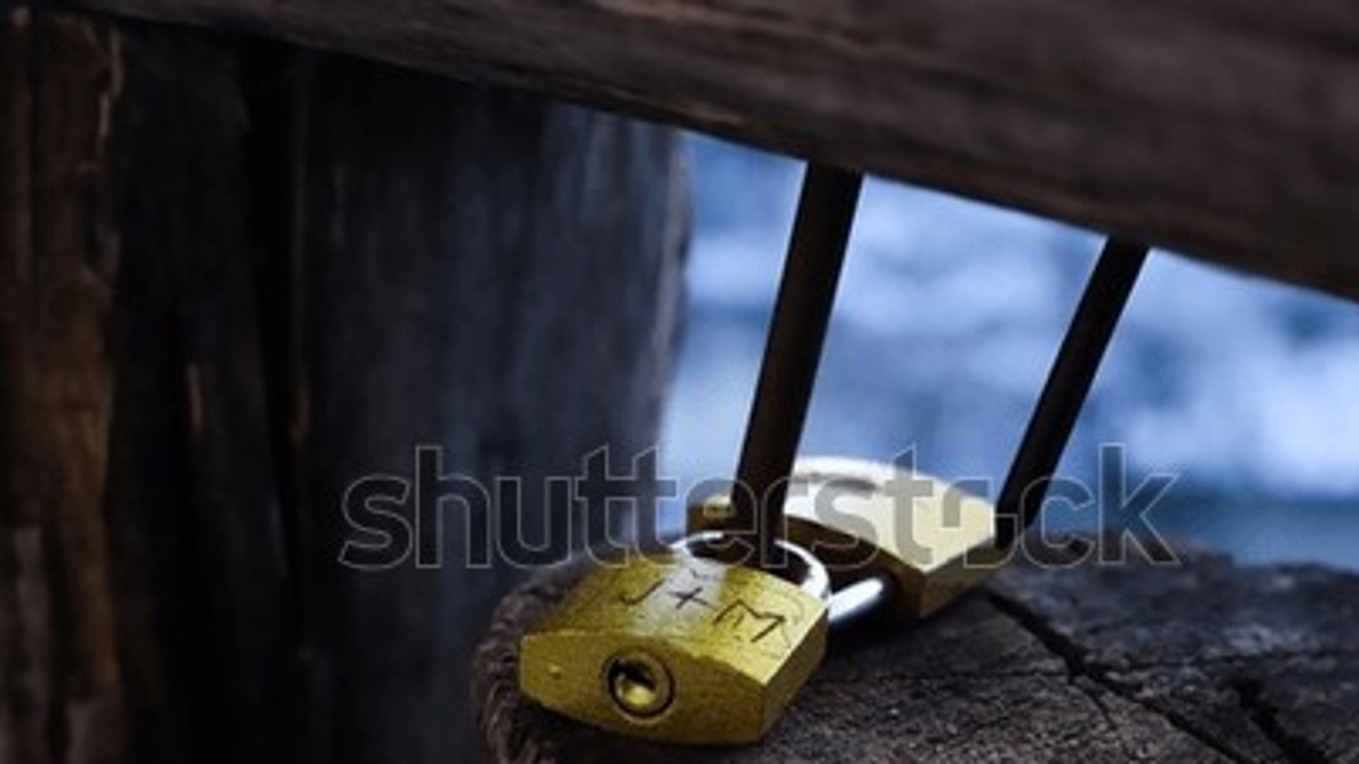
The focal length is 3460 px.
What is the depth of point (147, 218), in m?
0.564
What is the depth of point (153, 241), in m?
0.566
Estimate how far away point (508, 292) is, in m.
0.605
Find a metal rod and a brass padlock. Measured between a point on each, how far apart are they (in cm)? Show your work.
Metal rod: at (792, 356), depth: about 49.6 cm
Brass padlock: at (884, 529), depth: about 54.4 cm
Offset in the image plane: about 2.9 cm
Depth offset = 54.4 - 49.6 = 4.8 cm
Distance = sqrt(offset in the image plane^2 + depth offset^2) = sqrt(2.9^2 + 4.8^2) = 5.6 cm
